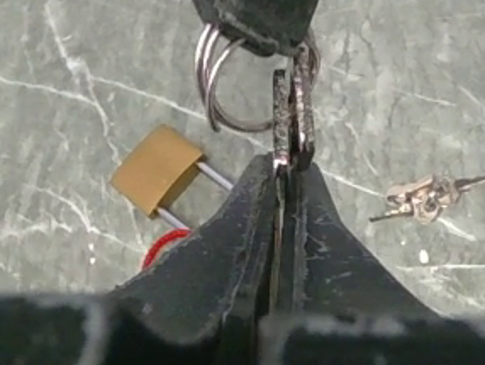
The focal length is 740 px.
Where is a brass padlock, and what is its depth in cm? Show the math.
Position in the image: (165, 162)
Opposite edges: (141, 210), (200, 151)
Apparent size = √((200 − 141)² + (210 − 151)²) = 83 px
Real size ≈ 5.6 cm
Distance = focal length × real size ÷ apparent size = 740 × 5.6 ÷ 83 = 49.9 cm
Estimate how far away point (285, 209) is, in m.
0.112
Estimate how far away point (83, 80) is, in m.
0.591
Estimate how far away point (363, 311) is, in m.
0.075
